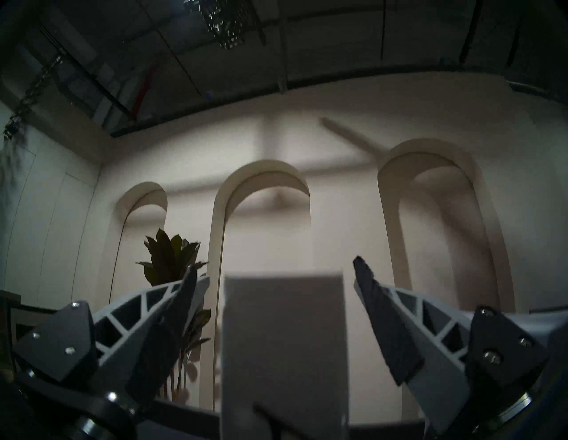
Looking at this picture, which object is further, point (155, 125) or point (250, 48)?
point (250, 48)

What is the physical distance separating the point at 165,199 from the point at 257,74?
2.90 metres

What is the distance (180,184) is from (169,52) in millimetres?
2915

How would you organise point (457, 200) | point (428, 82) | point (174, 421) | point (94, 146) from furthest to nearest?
1. point (94, 146)
2. point (428, 82)
3. point (457, 200)
4. point (174, 421)

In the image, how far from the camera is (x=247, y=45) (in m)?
3.17

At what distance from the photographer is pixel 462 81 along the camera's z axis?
5.258ft

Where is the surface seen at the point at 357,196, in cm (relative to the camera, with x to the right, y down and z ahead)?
(53.5, -17.0, 150.1)

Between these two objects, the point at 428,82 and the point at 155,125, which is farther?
the point at 155,125

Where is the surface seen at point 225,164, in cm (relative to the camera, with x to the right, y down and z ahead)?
(-49.9, -50.8, 190.8)

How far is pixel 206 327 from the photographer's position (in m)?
1.55

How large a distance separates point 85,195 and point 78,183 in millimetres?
156

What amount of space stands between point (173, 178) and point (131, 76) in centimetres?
332.6

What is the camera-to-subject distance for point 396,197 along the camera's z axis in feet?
5.32

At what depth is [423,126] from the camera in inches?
61.25

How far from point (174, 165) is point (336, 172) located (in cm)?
157.2

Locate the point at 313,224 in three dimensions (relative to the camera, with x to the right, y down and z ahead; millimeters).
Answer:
(226, 23, 1513)

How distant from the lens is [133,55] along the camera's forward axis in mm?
3110

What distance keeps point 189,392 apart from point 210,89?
4574 mm

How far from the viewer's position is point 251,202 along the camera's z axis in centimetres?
193.1

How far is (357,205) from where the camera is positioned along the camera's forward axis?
147.9 cm

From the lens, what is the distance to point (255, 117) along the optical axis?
2020 mm

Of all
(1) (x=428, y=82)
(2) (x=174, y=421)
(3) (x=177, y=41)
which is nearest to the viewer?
(2) (x=174, y=421)

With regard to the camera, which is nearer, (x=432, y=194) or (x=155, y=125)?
(x=432, y=194)
